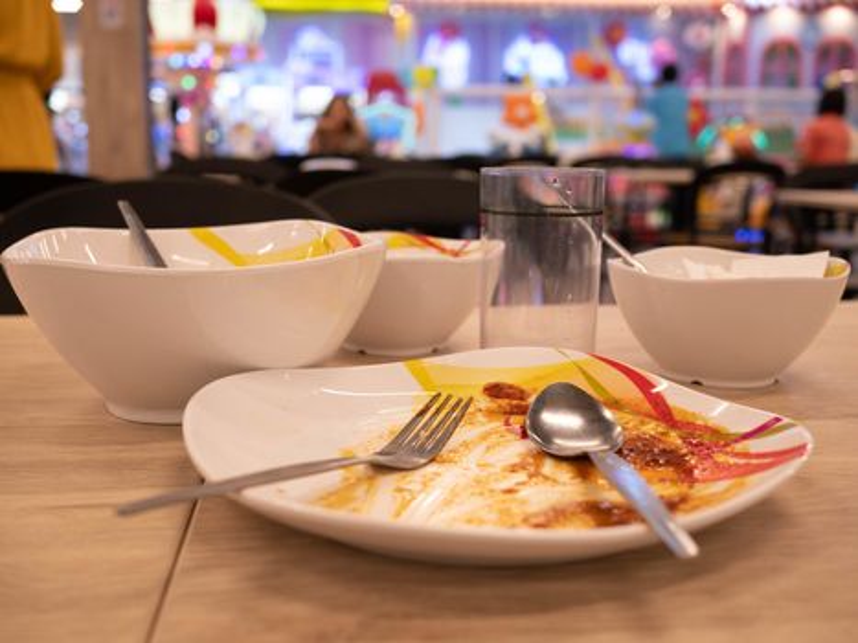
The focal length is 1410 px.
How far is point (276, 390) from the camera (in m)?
0.611
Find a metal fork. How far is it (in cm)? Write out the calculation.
Location: (390, 456)
Endpoints: (122, 515), (460, 423)
Size in pixels = sqrt((460 - 122)^2 + (515 - 423)^2) = 350 px
Physical size: about 14.3 cm
Depth = focal length * physical size / size in pixels = 1410 * 14.3 / 350 = 57.6 cm
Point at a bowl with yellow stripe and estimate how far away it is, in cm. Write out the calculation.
Location: (423, 293)
Endpoints: (357, 349), (498, 241)
Size in pixels = sqrt((498 - 357)^2 + (349 - 241)^2) = 178 px
Physical size: about 9.7 cm
Depth = focal length * physical size / size in pixels = 1410 * 9.7 / 178 = 76.8 cm
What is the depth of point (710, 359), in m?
0.709
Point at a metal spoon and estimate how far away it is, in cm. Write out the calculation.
Location: (599, 439)
Endpoints: (541, 392), (697, 553)
Size in pixels = sqrt((697 - 541)^2 + (553 - 392)^2) = 224 px
Physical size: about 9.0 cm
Depth = focal length * physical size / size in pixels = 1410 * 9.0 / 224 = 56.7 cm
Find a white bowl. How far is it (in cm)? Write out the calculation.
Location: (722, 316)
Endpoints: (620, 307), (824, 324)
Size in pixels = sqrt((824 - 620)^2 + (324 - 307)^2) = 205 px
Physical size: about 10.1 cm
Depth = focal length * physical size / size in pixels = 1410 * 10.1 / 205 = 69.5 cm
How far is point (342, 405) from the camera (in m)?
0.616
